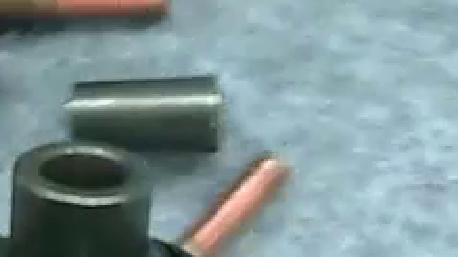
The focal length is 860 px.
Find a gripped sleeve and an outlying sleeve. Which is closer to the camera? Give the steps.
Gripped sleeve: at (81, 213), depth ≈ 10.6 cm
Outlying sleeve: at (144, 112), depth ≈ 19.7 cm
Depths: 10.6 < 19.7
Answer: gripped sleeve
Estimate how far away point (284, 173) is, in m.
0.201
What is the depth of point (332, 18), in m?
0.202
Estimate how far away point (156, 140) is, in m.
0.199
